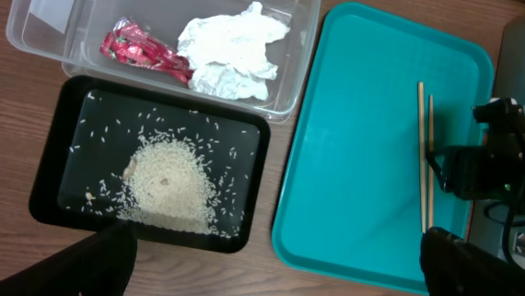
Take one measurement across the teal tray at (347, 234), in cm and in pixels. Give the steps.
True span ≈ 41.8 cm
Edge pixels: (351, 280), (416, 23)
Span in pixels = √((416 − 351)² + (280 − 23)²) = 265 px
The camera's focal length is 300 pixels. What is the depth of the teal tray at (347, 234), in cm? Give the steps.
Distance from the camera = focal length × true span / span in pixels = 300 × 41.8 / 265 = 47.3 cm
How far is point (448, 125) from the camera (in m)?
0.497
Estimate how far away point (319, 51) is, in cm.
46.1
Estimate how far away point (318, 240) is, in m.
0.450
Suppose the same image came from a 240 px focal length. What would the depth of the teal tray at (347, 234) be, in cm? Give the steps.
Distance from the camera = focal length × true span / span in pixels = 240 × 41.8 / 265 = 37.9 cm
